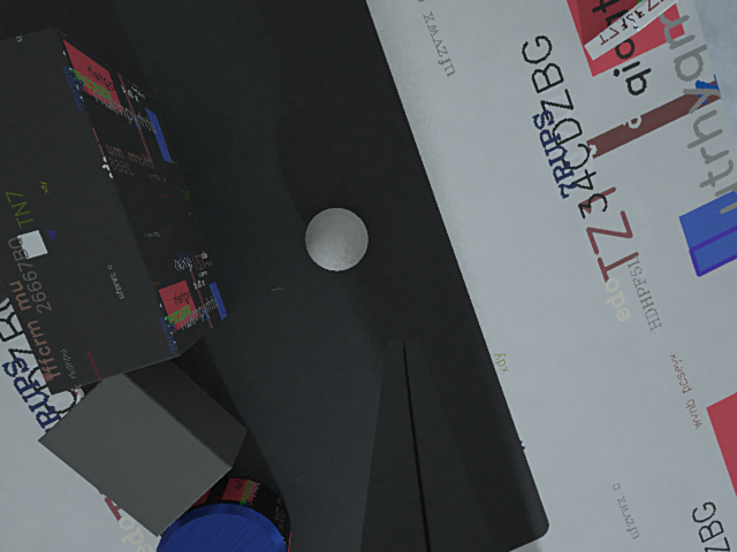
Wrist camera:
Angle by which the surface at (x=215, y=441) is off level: 90 degrees
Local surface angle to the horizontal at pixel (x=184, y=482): 0 degrees
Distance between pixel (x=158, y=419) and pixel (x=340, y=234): 151 millimetres
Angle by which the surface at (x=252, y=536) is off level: 0 degrees
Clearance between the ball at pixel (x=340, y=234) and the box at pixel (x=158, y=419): 120 millimetres
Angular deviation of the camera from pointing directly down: 9 degrees
